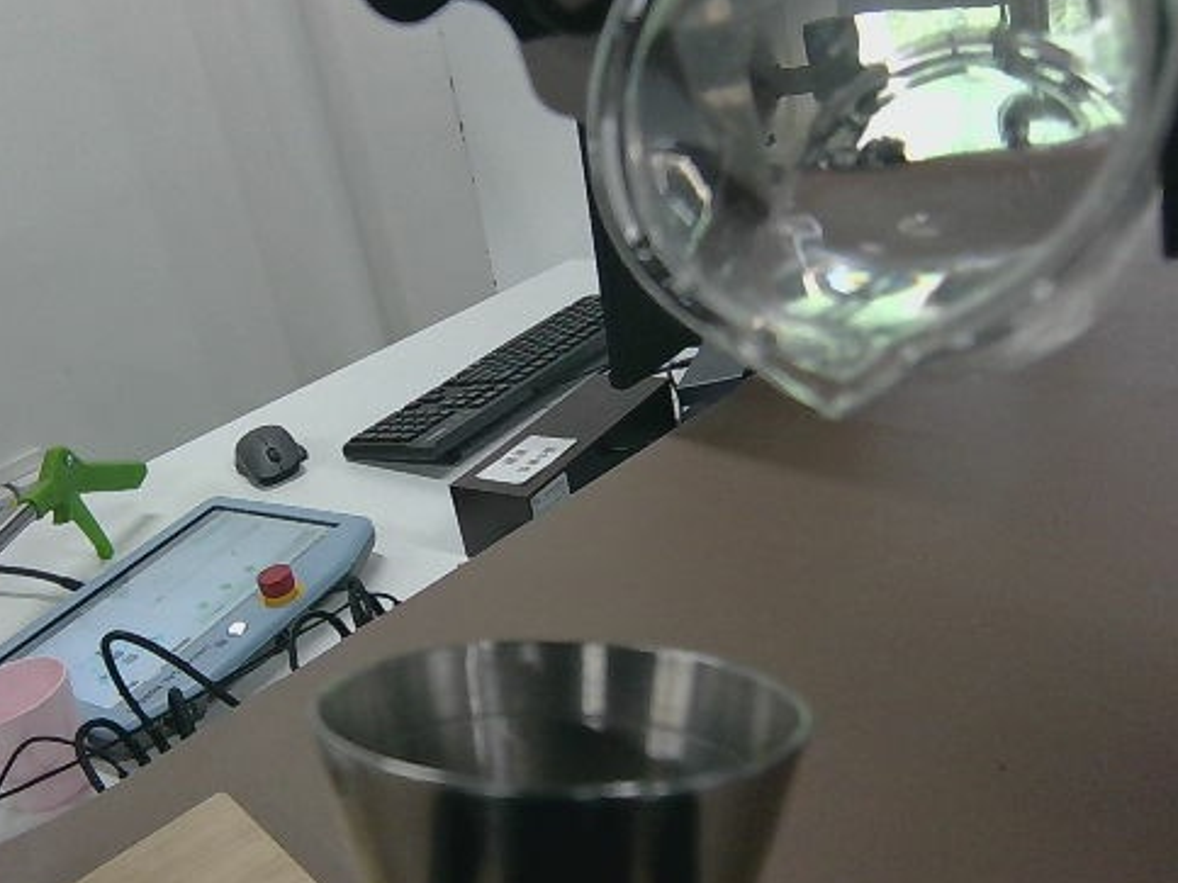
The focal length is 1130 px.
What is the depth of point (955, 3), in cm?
9.4
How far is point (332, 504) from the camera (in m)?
1.089
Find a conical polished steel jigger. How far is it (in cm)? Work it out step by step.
Position in the image: (561, 808)
Endpoints: (358, 853), (763, 853)
Size in pixels = 763 - 358 = 405 px
True size ≈ 3.7 cm
Distance = focal length · true size / size in pixels = 1130 · 3.7 / 405 = 10.3 cm
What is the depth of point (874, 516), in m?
0.658
